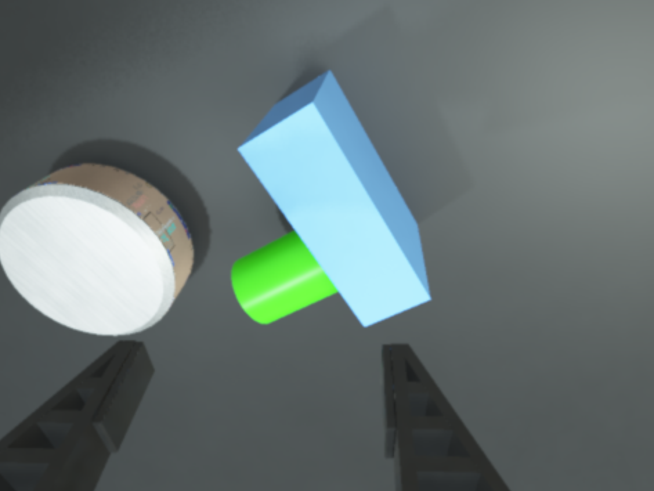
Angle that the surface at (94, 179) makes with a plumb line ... 0 degrees
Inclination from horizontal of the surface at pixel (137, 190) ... 90 degrees
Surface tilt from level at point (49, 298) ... 0 degrees
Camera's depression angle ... 60 degrees
